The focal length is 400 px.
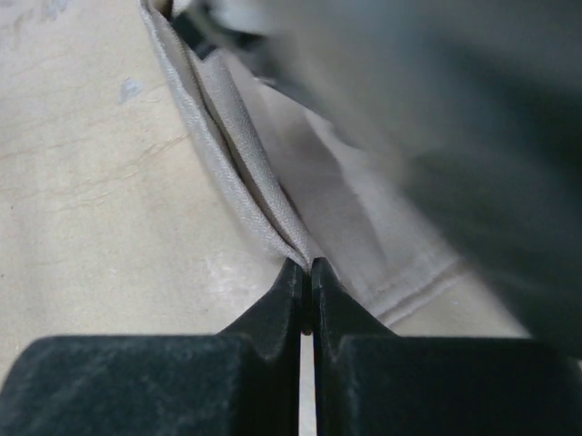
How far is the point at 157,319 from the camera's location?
0.209m

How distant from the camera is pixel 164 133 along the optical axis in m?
0.235

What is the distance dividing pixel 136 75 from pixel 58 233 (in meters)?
0.108

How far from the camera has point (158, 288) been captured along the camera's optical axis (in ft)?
0.699

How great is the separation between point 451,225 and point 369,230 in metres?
0.036

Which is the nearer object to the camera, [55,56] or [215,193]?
[215,193]

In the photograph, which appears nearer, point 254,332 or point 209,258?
point 254,332

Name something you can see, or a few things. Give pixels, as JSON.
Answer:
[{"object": "napkin", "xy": [232, 154]}]

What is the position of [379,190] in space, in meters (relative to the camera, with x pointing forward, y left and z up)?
(0.182, -0.041, 0.013)

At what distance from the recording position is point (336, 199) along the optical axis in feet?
0.619

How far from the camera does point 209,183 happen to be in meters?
0.217

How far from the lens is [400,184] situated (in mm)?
177

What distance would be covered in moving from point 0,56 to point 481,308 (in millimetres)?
361

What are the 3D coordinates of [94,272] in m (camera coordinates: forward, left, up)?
(0.229, 0.112, -0.031)

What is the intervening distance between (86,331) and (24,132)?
0.147 m

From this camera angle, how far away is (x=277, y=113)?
0.211 meters

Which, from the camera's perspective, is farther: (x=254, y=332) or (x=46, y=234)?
(x=46, y=234)

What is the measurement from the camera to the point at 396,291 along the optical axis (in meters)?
0.171
